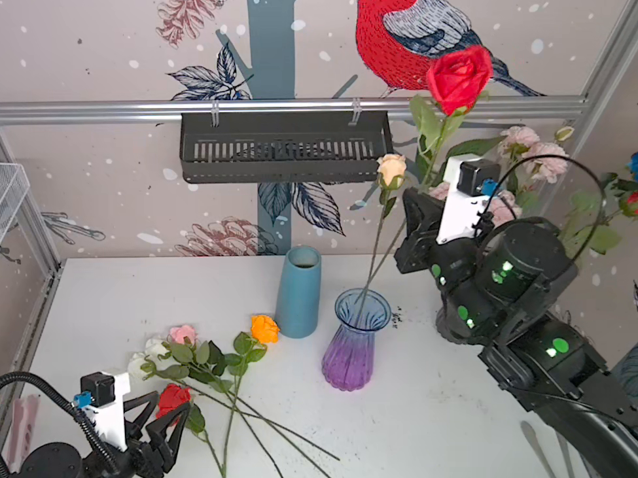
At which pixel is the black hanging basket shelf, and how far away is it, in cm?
(264, 144), 110.3 cm
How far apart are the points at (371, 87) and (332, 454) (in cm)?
73.2
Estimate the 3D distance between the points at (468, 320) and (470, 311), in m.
0.01
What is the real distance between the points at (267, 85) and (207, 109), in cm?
13.4
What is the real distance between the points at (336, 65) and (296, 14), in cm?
12.2
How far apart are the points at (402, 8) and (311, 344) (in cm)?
68.1
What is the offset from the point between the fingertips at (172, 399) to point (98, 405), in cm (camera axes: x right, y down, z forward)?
-6.2, -1.7, -11.7
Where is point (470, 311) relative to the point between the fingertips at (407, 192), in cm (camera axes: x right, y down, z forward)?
3.0, 15.0, -11.1
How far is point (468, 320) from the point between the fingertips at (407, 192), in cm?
19.4
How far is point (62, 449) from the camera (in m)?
0.48
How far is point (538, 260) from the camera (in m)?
0.42
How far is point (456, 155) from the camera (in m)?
0.50
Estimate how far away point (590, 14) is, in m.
0.86
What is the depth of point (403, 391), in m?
1.00
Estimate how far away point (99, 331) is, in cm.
109.5
